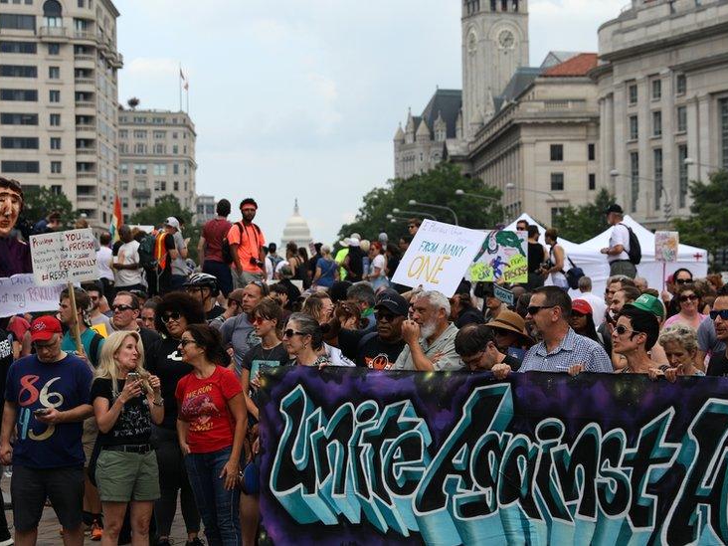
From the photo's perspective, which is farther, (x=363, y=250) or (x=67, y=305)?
(x=363, y=250)

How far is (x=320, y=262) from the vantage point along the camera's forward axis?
2511cm

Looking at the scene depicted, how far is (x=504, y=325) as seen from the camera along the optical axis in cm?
988

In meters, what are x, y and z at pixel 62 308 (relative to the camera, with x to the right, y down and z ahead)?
(-2.61, 0.31, 11.73)

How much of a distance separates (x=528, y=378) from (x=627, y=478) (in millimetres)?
881

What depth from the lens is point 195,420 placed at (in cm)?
960

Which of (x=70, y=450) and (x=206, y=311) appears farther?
(x=206, y=311)

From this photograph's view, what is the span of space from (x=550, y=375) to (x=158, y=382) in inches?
112

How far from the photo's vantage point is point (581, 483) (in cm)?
810

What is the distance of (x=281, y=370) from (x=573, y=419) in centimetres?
219

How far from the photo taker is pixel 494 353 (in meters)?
8.85

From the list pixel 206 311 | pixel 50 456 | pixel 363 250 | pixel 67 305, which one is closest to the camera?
pixel 50 456

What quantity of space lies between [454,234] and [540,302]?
5073 mm

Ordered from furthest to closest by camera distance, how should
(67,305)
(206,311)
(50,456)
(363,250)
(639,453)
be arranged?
1. (363,250)
2. (206,311)
3. (67,305)
4. (50,456)
5. (639,453)

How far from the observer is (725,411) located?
306 inches

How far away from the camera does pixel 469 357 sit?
8.80 metres

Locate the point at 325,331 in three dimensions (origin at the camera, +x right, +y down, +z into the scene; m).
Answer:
(-0.32, 0.49, 11.21)

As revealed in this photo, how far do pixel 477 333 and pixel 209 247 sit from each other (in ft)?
34.6

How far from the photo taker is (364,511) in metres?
8.84

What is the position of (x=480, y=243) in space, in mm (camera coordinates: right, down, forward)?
(1222, -312, 14180)

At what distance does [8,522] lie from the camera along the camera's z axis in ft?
40.0

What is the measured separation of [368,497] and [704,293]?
682 cm

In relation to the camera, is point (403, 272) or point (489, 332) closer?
point (489, 332)
